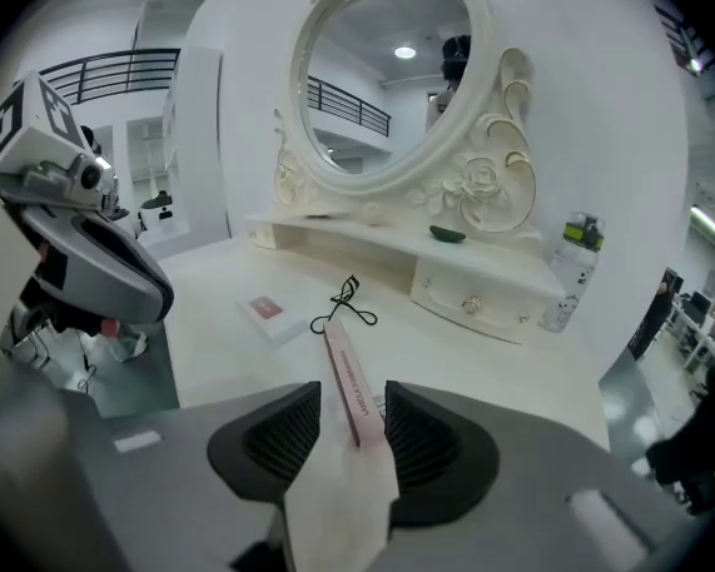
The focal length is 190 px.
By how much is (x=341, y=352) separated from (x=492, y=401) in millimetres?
153

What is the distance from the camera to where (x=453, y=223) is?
295mm

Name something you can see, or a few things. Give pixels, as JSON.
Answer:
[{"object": "ornate mirror", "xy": [381, 80]}]

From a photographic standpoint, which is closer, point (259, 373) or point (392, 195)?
point (259, 373)

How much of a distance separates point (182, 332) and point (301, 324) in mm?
170

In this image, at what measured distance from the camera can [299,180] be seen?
1.578 ft

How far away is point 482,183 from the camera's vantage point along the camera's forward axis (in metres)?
0.230

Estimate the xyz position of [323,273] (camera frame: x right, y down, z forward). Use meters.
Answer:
(-0.065, -0.024, 0.361)

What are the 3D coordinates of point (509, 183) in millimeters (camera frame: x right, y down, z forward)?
(223, -151, 216)

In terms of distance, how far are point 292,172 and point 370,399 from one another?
1.879 ft

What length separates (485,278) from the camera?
0.189 m

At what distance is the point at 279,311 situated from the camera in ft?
0.744

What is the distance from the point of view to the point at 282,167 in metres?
0.496

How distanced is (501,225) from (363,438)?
0.326 meters

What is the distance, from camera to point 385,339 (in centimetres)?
21.0

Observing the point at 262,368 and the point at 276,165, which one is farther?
the point at 276,165

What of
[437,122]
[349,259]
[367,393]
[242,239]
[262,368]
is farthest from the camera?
[242,239]

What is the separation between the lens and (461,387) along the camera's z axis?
0.153m
